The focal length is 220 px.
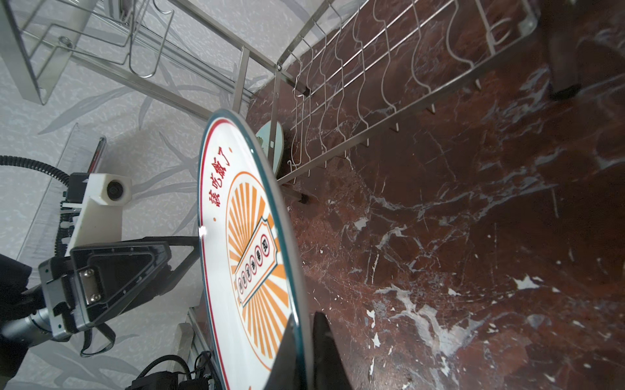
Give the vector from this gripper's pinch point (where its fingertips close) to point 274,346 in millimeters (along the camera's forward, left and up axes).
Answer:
(35, 16, -32)

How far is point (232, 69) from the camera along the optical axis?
0.726 meters

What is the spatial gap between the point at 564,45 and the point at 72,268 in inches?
18.00

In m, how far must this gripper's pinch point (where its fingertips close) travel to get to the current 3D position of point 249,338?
0.096

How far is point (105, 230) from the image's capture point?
0.238 metres

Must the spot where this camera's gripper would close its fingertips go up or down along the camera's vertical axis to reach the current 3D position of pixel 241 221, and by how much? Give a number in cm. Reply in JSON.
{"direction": "up", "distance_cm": 3.3}

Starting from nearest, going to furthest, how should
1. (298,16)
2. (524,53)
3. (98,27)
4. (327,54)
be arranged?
1. (524,53)
2. (327,54)
3. (298,16)
4. (98,27)

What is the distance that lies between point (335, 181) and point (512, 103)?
0.701 feet

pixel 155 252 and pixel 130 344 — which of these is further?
pixel 130 344

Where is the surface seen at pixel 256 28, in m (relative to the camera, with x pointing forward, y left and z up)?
(0.555, 0.119, 0.399)

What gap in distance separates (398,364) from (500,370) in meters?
0.082

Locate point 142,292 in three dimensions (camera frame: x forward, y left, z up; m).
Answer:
(0.236, 0.173, -0.097)

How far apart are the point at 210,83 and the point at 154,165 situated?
0.324 metres

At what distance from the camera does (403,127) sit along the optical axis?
277mm

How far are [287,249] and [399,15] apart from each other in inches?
15.49

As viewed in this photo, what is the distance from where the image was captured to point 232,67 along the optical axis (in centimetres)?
71.7

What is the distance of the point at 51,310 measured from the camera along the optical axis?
0.183 metres

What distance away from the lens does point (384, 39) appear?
0.339 metres

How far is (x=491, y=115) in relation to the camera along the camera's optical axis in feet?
0.678

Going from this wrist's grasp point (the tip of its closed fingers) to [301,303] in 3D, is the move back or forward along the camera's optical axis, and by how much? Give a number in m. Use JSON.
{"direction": "back", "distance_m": 0.028}

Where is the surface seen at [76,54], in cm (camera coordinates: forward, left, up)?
(22.7, 23.5, 13.8)

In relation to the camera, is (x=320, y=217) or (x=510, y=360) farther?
(x=320, y=217)

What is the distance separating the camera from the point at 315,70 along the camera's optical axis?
47.6cm

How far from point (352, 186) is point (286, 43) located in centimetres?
45.7

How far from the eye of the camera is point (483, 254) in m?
0.187

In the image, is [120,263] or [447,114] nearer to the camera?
[120,263]

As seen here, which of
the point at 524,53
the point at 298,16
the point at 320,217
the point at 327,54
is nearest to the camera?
the point at 524,53
